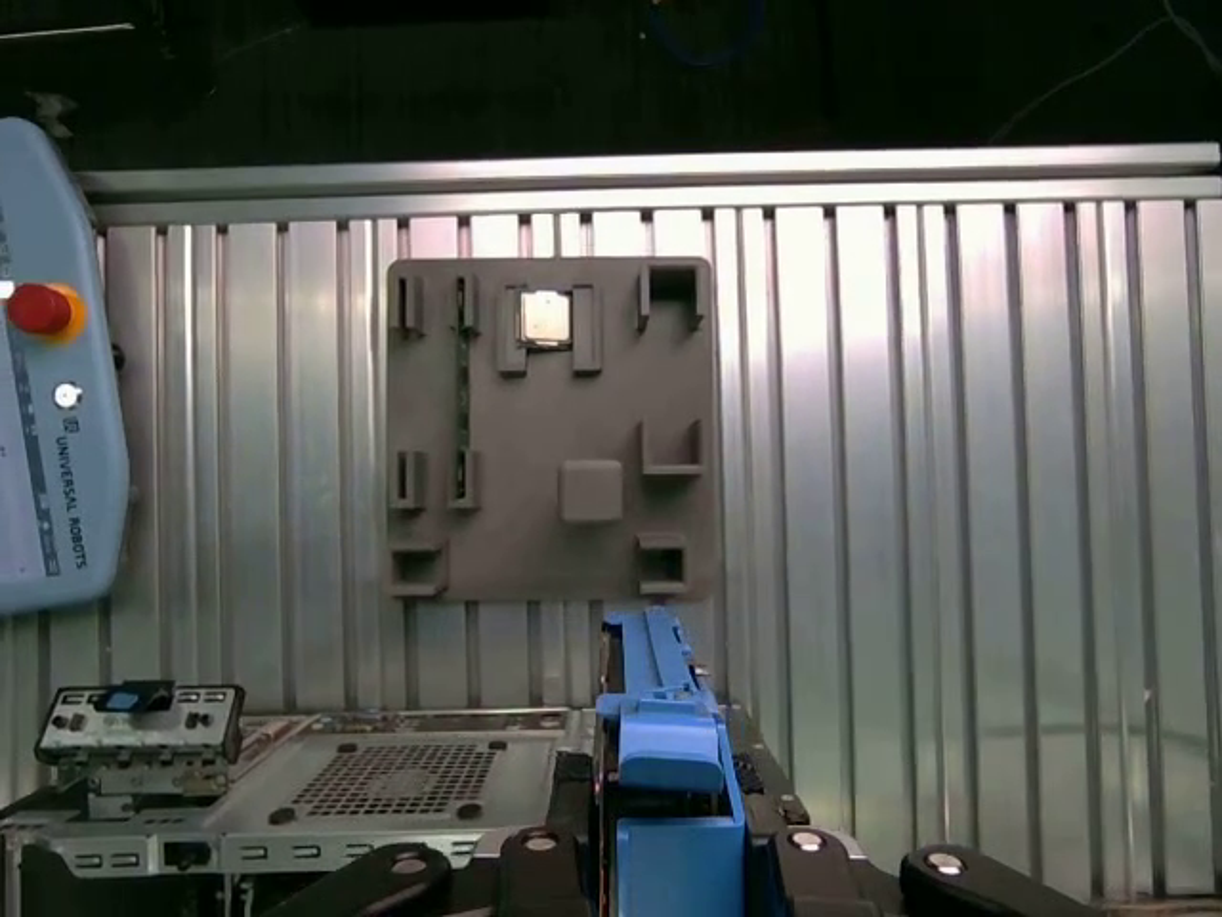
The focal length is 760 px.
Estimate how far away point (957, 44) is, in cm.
132.7
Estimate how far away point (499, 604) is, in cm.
48.1
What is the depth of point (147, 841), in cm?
30.8
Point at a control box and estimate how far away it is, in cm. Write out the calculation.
Location: (62, 421)
Edges: (64, 169), (64, 604)
Size in pixels = 604 - 169 = 435 px
Real size: about 26.3 cm
Depth = focal length * real size / size in pixels = 760 * 26.3 / 435 = 45.9 cm
